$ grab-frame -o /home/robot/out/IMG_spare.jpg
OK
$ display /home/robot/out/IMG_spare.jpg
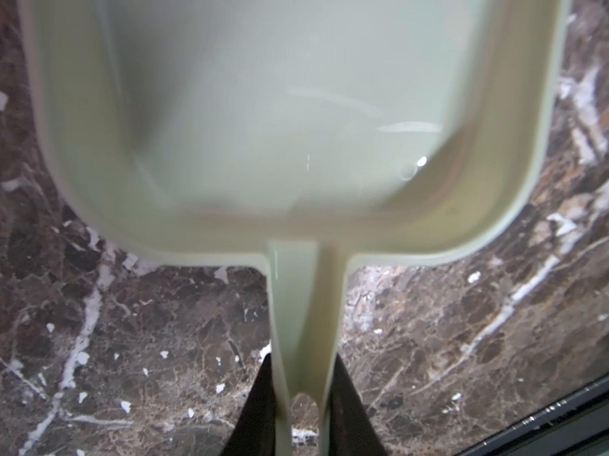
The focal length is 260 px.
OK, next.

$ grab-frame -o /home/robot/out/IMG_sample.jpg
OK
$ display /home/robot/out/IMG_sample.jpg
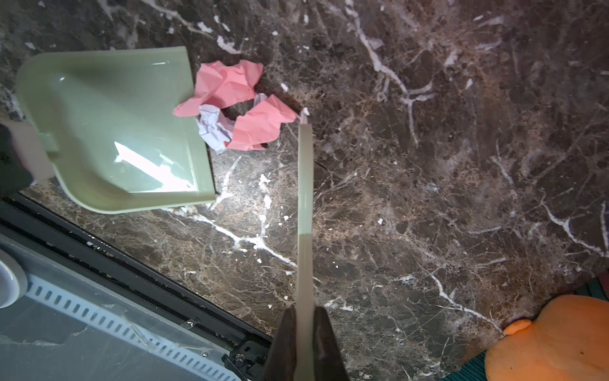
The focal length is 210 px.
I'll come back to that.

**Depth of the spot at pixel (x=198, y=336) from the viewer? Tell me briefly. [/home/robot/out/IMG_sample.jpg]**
Its depth is about 30.8 centimeters.

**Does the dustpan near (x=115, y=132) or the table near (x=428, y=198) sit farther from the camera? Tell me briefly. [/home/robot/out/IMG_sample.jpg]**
I'd go with the table.

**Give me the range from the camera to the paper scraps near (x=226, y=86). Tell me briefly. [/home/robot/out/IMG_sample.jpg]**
It's 19.5 centimeters away.

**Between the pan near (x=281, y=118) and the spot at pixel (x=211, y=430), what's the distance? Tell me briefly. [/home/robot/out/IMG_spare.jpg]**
I'd say 16.6 centimeters.

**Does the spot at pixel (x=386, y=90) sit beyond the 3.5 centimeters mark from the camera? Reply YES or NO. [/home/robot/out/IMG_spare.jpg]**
YES.

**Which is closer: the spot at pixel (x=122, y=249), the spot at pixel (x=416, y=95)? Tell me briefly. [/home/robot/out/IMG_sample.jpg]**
The nearer one is the spot at pixel (x=416, y=95).

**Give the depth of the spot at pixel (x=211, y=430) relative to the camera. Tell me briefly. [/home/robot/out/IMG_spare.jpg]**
The spot at pixel (x=211, y=430) sits about 15.2 centimeters away.

